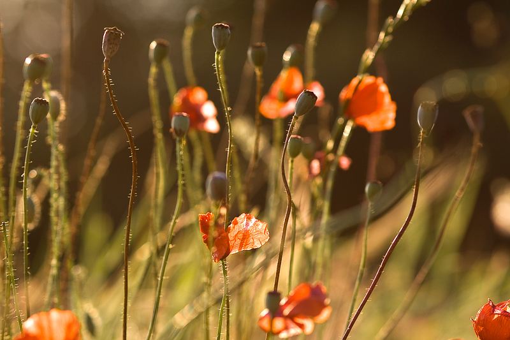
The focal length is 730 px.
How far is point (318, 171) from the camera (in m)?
0.530
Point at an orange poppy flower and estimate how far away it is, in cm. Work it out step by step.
Position in the image: (298, 311)
Edges: (264, 330), (327, 295)
Apparent span = √((327 − 264)² + (330 − 295)²) = 72 px
Physical span ≈ 3.8 cm
Distance = focal length × physical span ÷ apparent span = 730 × 3.8 ÷ 72 = 38.5 cm
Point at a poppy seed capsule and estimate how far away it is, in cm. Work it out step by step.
Position in the image: (111, 41)
Edges: (106, 59), (115, 27)
Apparent span = √((115 − 106)² + (59 − 27)²) = 33 px
Physical span ≈ 1.8 cm
Distance = focal length × physical span ÷ apparent span = 730 × 1.8 ÷ 33 = 39.8 cm
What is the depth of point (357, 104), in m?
0.538
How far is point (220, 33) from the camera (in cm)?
42.5
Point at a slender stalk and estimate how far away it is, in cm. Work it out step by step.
Position in the image: (393, 243)
Edges: (345, 339), (424, 132)
Apparent span = √((424 − 345)² + (339 − 132)²) = 222 px
Physical span ≈ 11.6 cm
Distance = focal length × physical span ÷ apparent span = 730 × 11.6 ÷ 222 = 38.1 cm
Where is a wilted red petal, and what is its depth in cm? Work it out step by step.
Position in the image: (247, 233)
Edges: (229, 240), (266, 226)
Apparent span = √((266 − 229)² + (240 − 226)²) = 40 px
Physical span ≈ 2.3 cm
Distance = focal length × physical span ÷ apparent span = 730 × 2.3 ÷ 40 = 42.0 cm
